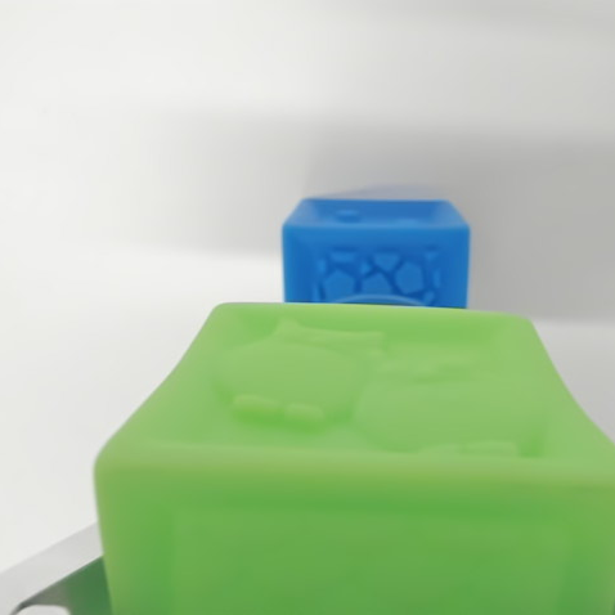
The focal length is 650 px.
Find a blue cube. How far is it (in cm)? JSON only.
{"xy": [368, 251], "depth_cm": 18.5}
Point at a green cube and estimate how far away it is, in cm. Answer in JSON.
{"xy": [485, 488], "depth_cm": 6.9}
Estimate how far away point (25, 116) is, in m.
0.225
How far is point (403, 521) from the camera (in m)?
0.069
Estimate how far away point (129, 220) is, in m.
0.235
